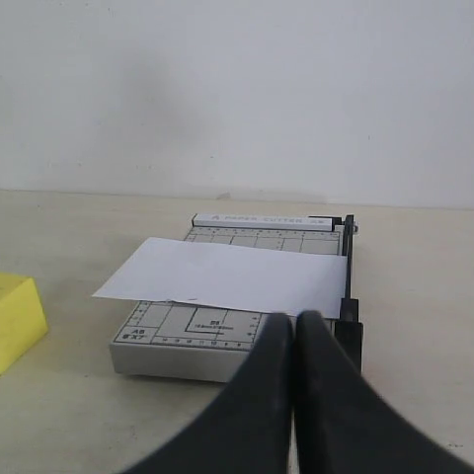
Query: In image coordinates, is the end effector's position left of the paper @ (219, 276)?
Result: No.
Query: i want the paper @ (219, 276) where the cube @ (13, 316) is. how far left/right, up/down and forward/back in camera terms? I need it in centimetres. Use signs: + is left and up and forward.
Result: (16.8, -2.8, -5.4)
